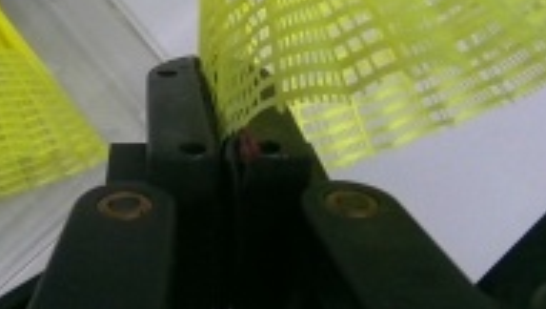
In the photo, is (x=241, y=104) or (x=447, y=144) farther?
(x=447, y=144)

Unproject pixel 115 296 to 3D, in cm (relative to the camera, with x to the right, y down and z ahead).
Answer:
(-1.6, 1.5, 6.3)

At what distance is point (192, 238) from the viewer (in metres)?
0.087

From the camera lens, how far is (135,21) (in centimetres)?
21.2

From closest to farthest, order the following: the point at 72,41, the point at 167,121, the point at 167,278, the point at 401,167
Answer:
the point at 167,278 → the point at 167,121 → the point at 72,41 → the point at 401,167

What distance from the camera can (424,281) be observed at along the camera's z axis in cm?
7.0

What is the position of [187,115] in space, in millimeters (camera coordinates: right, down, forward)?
(-14, -6, 98)

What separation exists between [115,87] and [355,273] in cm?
15.9

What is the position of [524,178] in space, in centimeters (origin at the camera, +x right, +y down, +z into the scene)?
(10.6, 1.0, 28.6)

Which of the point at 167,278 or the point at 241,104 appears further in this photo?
the point at 241,104

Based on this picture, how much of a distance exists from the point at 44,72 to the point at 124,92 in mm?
47

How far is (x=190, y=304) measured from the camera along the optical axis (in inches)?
3.53

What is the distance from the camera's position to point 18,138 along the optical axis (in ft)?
0.494

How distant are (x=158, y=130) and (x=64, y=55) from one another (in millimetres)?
126

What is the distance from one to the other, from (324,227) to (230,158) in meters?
0.021

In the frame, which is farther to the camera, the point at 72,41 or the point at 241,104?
the point at 72,41

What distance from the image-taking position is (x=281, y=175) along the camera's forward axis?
8.8 cm

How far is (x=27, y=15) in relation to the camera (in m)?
0.197

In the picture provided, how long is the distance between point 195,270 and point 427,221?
19.6cm

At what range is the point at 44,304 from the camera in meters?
0.060

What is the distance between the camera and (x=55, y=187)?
0.679 feet

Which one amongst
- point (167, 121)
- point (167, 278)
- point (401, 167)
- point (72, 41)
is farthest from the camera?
point (401, 167)
